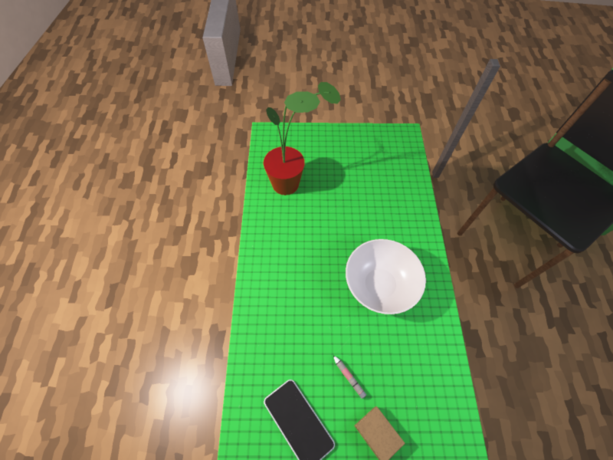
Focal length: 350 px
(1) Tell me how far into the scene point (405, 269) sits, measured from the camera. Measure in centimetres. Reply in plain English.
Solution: It's 88.2 cm away.
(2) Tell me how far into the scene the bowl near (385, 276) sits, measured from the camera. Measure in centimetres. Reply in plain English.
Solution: It's 89.1 cm away.
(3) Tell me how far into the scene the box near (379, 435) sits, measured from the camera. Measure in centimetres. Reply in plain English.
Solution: It's 70.7 cm away.
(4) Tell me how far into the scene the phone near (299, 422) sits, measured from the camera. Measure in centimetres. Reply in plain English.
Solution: It's 73.2 cm away.
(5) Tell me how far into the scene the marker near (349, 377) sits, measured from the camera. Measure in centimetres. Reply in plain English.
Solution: It's 76.9 cm away.
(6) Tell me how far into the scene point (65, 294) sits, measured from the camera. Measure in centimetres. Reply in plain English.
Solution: It's 178.3 cm away.
